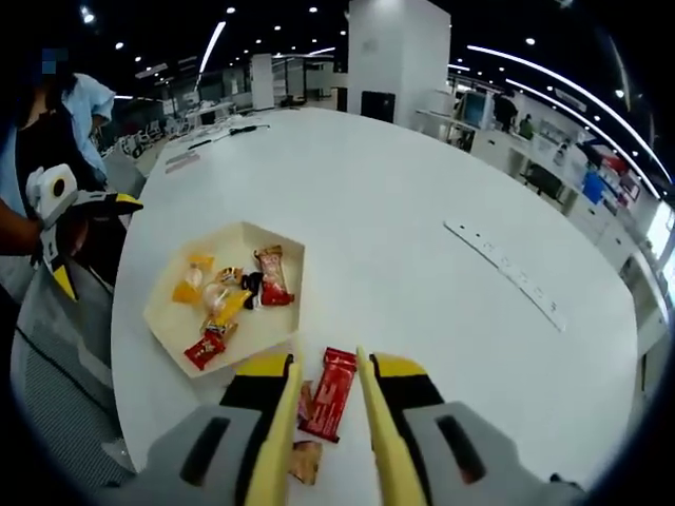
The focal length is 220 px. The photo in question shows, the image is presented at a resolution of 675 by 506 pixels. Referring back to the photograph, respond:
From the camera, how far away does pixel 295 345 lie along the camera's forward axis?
21.1 centimetres

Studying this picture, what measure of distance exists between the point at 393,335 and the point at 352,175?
38.4 centimetres

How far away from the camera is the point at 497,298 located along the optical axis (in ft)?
0.802

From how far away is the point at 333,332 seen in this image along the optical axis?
22.2 centimetres

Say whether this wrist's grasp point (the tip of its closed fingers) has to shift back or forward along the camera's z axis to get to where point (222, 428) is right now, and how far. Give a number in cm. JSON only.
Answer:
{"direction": "back", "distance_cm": 8.1}

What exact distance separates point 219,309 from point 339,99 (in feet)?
12.413

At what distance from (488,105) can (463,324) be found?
218.8 centimetres

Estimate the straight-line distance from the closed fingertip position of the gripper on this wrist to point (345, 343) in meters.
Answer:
0.091

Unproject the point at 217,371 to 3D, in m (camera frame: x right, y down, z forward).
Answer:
(-0.118, 0.116, 0.183)

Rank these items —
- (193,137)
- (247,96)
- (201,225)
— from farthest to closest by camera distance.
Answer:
(247,96), (193,137), (201,225)

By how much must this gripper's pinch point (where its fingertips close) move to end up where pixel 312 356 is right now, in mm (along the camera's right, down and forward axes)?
(-31, 42, 75)

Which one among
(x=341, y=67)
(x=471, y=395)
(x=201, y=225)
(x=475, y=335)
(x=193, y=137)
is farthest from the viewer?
(x=341, y=67)

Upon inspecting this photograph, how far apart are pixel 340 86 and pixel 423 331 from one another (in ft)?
12.636

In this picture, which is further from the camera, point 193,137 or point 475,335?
point 193,137

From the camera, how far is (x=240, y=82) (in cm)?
419.1

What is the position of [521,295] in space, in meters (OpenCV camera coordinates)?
(0.288, 0.058, 0.244)

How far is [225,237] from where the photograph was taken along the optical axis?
0.976 feet

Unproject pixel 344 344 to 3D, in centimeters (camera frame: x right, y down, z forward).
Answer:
(1.1, 8.7, 21.3)

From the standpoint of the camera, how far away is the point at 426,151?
677 millimetres

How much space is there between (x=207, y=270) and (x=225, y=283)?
47 millimetres

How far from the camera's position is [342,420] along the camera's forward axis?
0.157m

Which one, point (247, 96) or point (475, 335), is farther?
point (247, 96)

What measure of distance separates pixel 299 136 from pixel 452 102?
7.243 feet

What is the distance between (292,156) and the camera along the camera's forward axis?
581 mm

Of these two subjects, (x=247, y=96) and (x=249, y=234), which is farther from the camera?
(x=247, y=96)

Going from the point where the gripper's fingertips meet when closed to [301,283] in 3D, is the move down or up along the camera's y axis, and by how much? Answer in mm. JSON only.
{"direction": "up", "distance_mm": 29}

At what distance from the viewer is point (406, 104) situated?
2136mm
